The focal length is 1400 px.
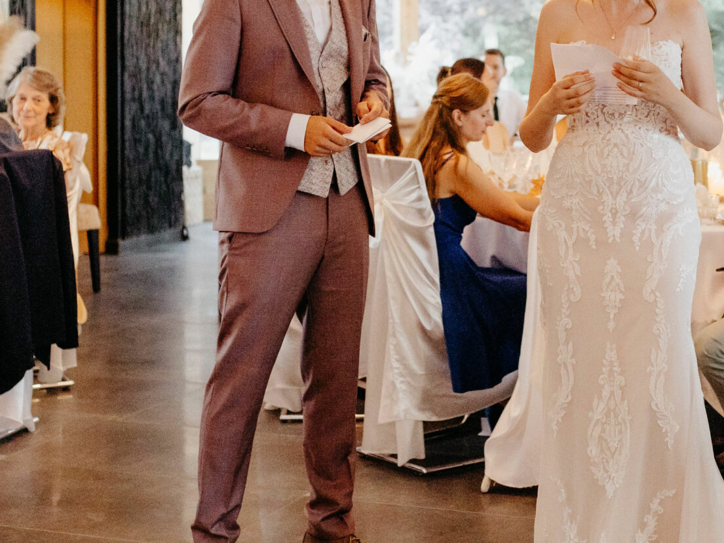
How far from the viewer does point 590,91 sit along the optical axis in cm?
322

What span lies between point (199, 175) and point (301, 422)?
6560mm

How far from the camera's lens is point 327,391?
12.2ft

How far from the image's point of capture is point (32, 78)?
7.43m

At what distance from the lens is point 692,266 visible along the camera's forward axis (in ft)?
10.7

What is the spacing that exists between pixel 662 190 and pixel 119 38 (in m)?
7.72

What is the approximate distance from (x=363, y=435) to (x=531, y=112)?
2.05 meters

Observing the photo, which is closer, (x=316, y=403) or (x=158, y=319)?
(x=316, y=403)

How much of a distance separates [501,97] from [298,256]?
6.73 m

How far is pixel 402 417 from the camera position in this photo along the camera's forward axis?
4788 mm

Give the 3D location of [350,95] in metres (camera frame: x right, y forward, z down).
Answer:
(-0.03, 3.69, -0.46)

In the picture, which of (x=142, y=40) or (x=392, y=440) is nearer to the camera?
(x=392, y=440)

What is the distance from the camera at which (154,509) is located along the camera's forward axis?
14.7 feet

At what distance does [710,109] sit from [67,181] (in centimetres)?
449

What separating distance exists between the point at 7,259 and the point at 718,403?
8.45ft

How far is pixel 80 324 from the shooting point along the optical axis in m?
7.70

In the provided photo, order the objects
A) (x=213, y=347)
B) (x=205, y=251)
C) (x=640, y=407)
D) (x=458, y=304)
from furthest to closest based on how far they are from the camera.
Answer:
(x=205, y=251) → (x=213, y=347) → (x=458, y=304) → (x=640, y=407)

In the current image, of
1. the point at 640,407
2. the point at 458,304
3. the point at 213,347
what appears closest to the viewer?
the point at 640,407

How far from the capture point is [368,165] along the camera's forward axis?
4.11m

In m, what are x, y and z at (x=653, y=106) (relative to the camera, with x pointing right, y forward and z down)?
(0.69, 3.26, -0.39)

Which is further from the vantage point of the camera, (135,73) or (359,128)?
(135,73)

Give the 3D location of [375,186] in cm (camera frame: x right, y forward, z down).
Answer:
(5, 493, -30)

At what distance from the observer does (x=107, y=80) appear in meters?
10.5
